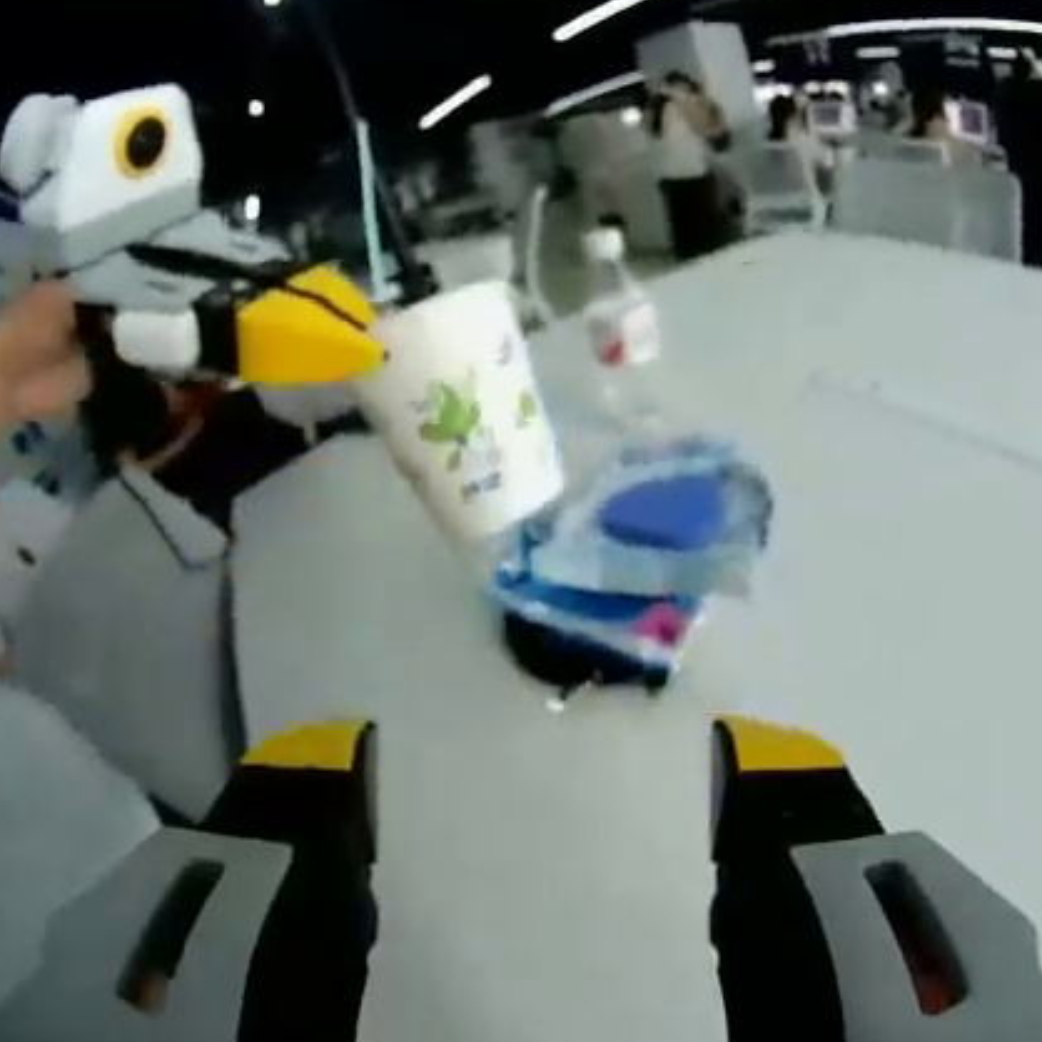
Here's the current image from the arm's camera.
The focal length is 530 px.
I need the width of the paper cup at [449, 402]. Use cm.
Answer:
Somewhere near 5.6cm.
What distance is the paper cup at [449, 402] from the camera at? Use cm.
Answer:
Around 16.9cm.
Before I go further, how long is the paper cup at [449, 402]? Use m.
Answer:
close to 0.082m
